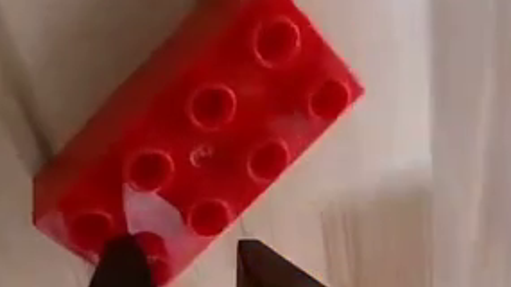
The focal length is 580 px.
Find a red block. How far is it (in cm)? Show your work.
Location: (244, 86)
Opposite edges: (75, 253), (307, 21)
Size in the image = sqrt((307 - 75)**2 + (253 - 21)**2) = 328 px
Physical size ~ 5.8 cm
Depth = focal length * physical size / size in the image = 580 * 5.8 / 328 = 10.3 cm
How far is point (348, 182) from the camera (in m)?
0.145
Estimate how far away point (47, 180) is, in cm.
11.7
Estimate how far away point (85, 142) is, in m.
0.115
